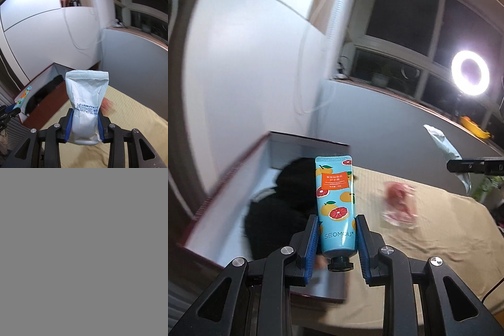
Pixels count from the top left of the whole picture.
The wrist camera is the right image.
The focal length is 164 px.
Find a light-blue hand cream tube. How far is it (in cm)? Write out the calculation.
Location: (336, 202)
Opposite edges: (318, 210), (355, 207)
Size in the image = √((355 − 318)² + (210 − 207)²) = 37 px
Real size ≈ 2.7 cm
Depth = focal length × real size ÷ size in the image = 164 × 2.7 ÷ 37 = 12.0 cm
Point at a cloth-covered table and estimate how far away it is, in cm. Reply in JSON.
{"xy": [447, 234], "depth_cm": 31.5}
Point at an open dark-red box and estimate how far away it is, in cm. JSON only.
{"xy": [233, 170], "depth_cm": 21.9}
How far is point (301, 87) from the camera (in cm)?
45.3
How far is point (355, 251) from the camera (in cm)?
10.1
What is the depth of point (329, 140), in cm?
81.2
